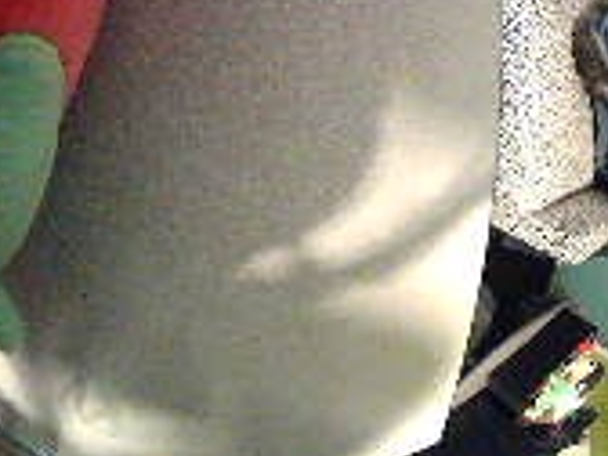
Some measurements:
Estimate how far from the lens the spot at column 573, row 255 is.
About 39.5 cm
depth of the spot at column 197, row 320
About 8.3 cm
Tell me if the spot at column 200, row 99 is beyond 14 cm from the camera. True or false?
False
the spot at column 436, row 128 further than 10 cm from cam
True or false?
False
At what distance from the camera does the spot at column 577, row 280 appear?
About 130.6 cm
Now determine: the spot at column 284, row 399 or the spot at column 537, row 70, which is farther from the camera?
The spot at column 537, row 70
